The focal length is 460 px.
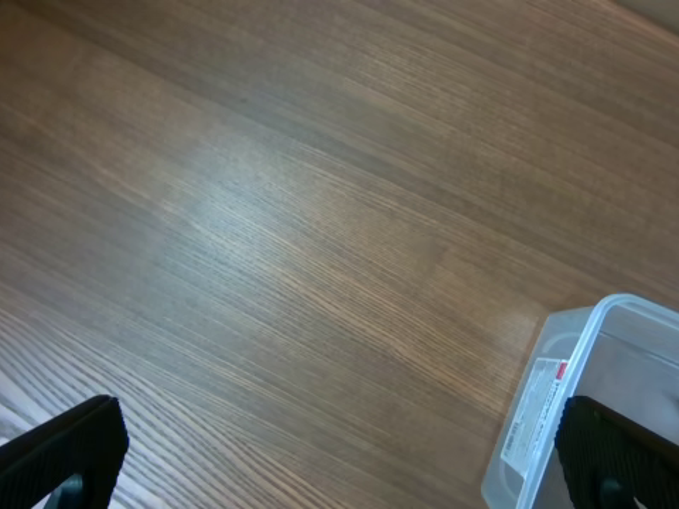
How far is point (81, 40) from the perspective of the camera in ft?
1.397

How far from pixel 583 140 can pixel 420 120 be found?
146mm

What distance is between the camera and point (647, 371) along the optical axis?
1.222 feet

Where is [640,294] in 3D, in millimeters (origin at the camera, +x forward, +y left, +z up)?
(383, -255, -34)

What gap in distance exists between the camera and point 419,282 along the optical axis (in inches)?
15.25

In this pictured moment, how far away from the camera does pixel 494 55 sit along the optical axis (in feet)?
1.366

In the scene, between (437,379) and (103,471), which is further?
(437,379)

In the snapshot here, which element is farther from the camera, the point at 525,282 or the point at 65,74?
the point at 65,74

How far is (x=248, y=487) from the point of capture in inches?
14.41

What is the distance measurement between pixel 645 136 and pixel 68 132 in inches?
20.33

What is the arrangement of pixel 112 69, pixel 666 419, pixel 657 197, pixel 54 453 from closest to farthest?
pixel 54 453, pixel 666 419, pixel 657 197, pixel 112 69

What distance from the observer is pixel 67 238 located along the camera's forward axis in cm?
39.8

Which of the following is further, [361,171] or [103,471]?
[361,171]

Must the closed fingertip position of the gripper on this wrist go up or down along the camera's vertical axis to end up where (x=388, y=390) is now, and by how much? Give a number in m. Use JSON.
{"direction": "down", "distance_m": 0.078}

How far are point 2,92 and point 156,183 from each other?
0.171m

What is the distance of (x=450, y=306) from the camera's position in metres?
0.384

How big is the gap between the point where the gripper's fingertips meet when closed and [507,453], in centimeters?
29.3

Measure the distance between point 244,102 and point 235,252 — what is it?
0.136m

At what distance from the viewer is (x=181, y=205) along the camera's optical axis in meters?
0.400

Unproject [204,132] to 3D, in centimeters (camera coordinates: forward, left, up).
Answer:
(41.0, 12.0, 10.9)

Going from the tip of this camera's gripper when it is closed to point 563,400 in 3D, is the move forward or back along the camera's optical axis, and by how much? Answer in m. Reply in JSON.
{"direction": "forward", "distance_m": 0.181}

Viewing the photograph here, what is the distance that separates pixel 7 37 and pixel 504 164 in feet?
1.542

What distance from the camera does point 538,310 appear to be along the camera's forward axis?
0.382 metres

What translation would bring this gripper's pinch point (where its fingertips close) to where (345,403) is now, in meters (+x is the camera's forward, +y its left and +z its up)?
(0.279, -0.005, -0.088)

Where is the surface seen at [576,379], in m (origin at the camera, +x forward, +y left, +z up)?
(0.278, -0.145, -0.077)

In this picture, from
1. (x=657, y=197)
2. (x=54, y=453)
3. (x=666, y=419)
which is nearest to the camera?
(x=54, y=453)

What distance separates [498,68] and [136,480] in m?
0.469
